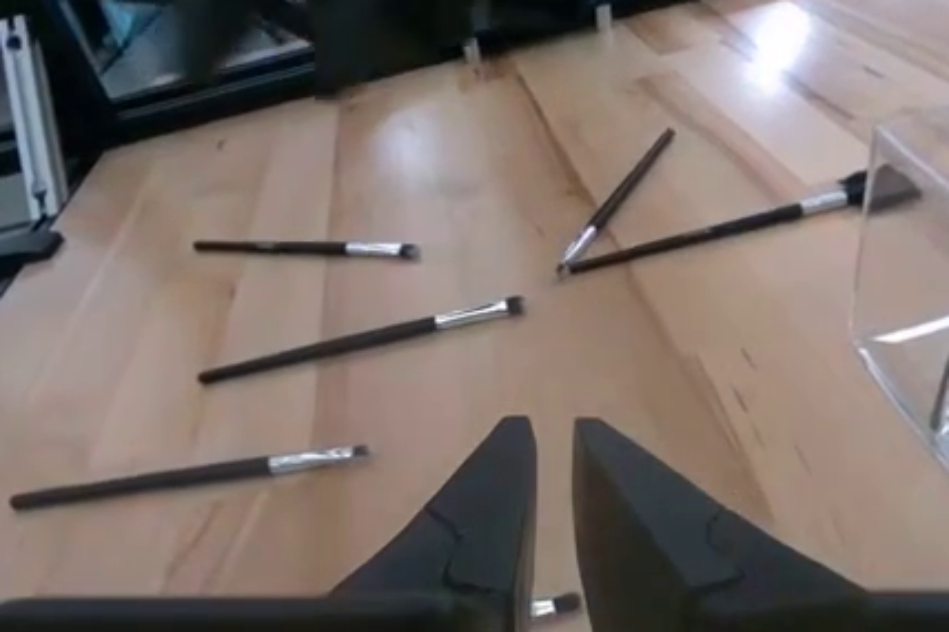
the silver ferrule @ column 338, row 455 left/right from fingers: Left 63 millimetres
lens-to-silver ferrule @ column 338, row 455 distance: 253 millimetres
